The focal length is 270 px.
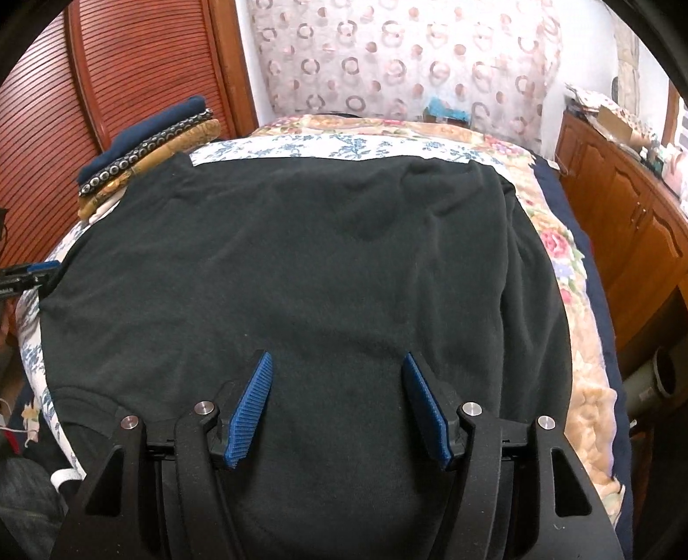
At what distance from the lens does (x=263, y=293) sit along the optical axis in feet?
0.47

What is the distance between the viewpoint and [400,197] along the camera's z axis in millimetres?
182

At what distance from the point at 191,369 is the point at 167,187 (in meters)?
0.24

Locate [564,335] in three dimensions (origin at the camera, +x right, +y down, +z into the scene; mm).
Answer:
(124, 30, 112)

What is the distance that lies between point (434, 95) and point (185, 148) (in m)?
1.79

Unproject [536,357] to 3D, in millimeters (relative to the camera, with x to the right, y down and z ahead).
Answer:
(97, 38, 107)

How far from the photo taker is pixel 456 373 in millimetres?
106

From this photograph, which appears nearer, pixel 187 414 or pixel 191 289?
pixel 187 414

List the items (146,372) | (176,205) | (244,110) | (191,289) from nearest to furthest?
(146,372), (191,289), (176,205), (244,110)

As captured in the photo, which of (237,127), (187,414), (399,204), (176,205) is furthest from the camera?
(237,127)

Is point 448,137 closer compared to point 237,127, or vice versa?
point 448,137

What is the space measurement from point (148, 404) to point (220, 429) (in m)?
0.08

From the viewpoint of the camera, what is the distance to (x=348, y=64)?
59.08 inches

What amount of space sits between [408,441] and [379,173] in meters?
0.18

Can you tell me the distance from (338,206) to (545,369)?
0.533 ft

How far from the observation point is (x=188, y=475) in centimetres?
4.2

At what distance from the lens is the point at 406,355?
0.11 metres

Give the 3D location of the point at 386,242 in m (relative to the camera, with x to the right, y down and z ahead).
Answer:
(0.026, -0.023, 0.161)

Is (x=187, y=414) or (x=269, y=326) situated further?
(x=269, y=326)

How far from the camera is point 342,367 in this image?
114 mm

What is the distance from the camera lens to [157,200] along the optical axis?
0.24m

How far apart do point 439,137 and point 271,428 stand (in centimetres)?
125.9

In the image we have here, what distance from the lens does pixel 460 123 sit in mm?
1434
